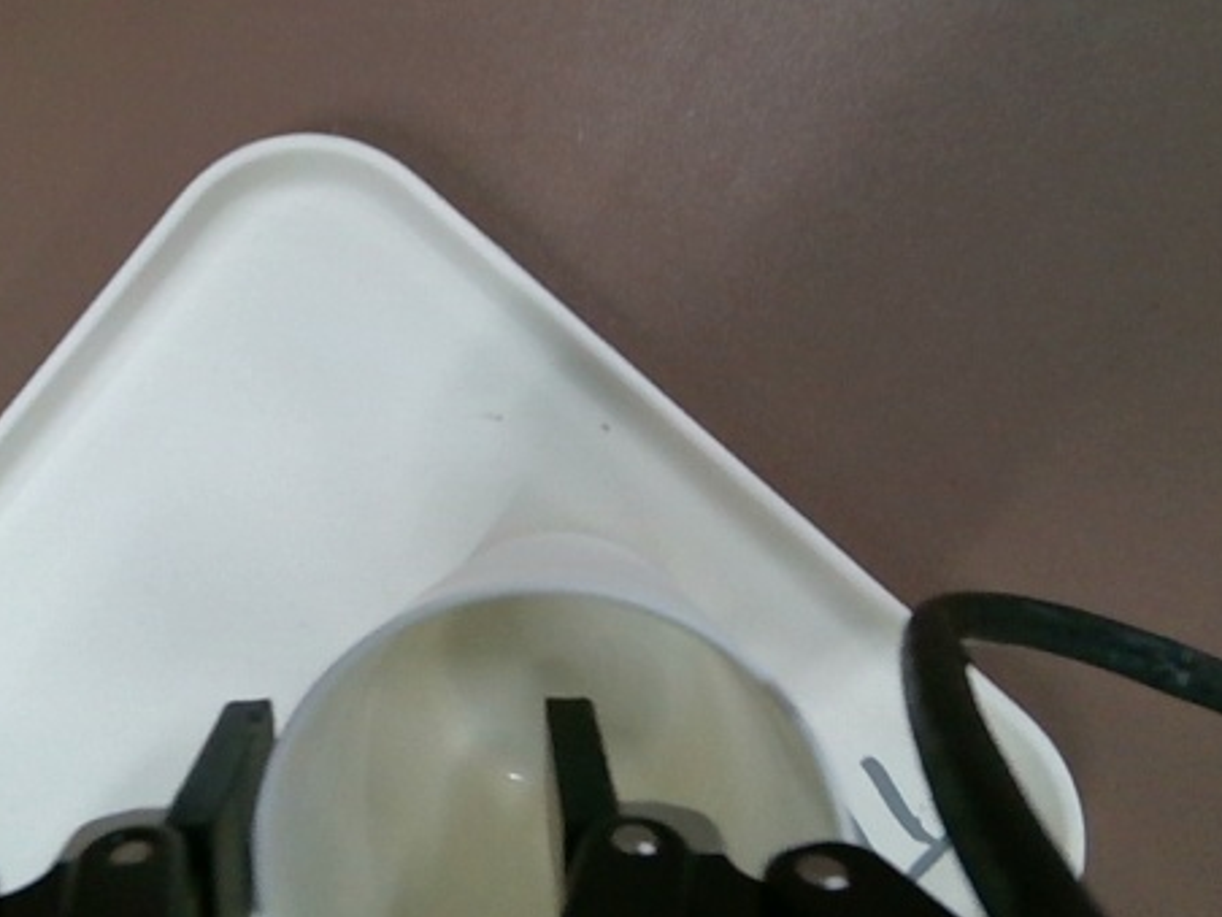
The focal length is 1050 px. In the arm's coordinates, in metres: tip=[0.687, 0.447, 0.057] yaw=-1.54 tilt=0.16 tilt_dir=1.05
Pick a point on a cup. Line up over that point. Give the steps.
Cup: at (404, 853)
Spot straight below the gripper: (452, 654)
Offset right in the image ≈ -0.005 m
Offset up in the image ≈ -0.027 m
Image right, in the arm's axes = (cos(yaw), sin(yaw)) = (cos(-1.54), sin(-1.54)) = (0.031, -1.000)
Image up, in the arm's axes = (-sin(yaw), cos(yaw)) = (1.000, 0.031)
Move = offset right × image right + offset up × image up = -0.005 × (0.031, -1.000) + (-0.027) × (1.000, 0.031) = (-0.027, 0.004) m
Goal = tip + move = (0.687, 0.447) + (-0.027, 0.004) = (0.660, 0.451) m
Length of the move = √((-0.027)² + 0.004²) = 0.027 m
Lined up before the move (within 0.02 m)? 0.027 ≥ 0.02, so no
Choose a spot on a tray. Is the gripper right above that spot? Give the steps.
Tray: at (320, 393)
Spot straight below the gripper: (452, 654)
Offset right in the image ≈ -0.028 m
Offset up in the image ≈ 0.053 m
Image right, in the arm's axes = (cos(yaw), sin(yaw)) = (cos(-1.54), sin(-1.54)) = (0.031, -1.000)
Image up, in the arm's axes = (-sin(yaw), cos(yaw)) = (1.000, 0.031)
Move = offset right × image right + offset up × image up = -0.028 × (0.031, -1.000) + 0.053 × (1.000, 0.031) = (0.052, 0.030) m
Goal = tip + move = (0.687, 0.447) + (0.052, 0.030) = (0.739, 0.477) m
Length of the move = √(0.052² + 0.030²) = 0.060 m
Lined up (within 0.02 m)? 0.060 ≥ 0.02, so no
